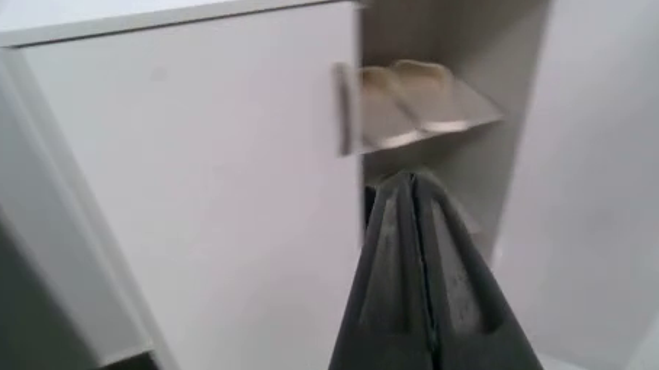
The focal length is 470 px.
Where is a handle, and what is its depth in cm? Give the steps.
Location: (343, 71)
Edge pixels: (344, 62), (350, 152)
Apparent size = √((350 - 344)² + (152 - 62)²) = 90 px
Real size ≈ 9.0 cm
Depth = focal length · real size / apparent size = 470 · 9.0 / 90 = 47.0 cm
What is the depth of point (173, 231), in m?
0.465
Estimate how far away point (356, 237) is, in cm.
56.7
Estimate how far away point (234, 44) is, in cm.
38.3
